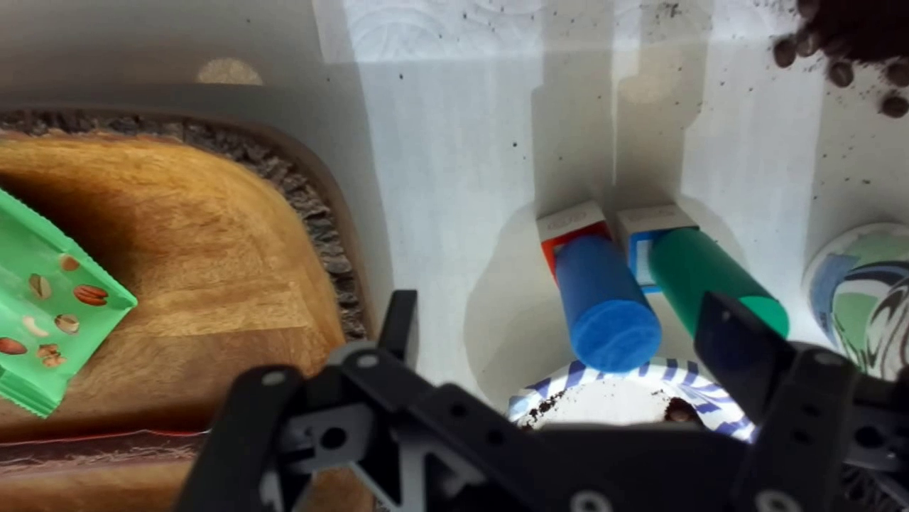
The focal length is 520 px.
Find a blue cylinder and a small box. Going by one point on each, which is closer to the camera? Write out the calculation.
Blue cylinder: pixel (613, 324), depth ≈ 17.1 cm
Small box: pixel (579, 221), depth ≈ 22.8 cm
Depths: 17.1 < 22.8
Answer: blue cylinder
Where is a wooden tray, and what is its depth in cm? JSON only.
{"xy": [187, 226], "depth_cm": 24.9}
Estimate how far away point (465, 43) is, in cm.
22.3
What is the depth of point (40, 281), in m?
0.244
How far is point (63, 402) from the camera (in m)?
0.295
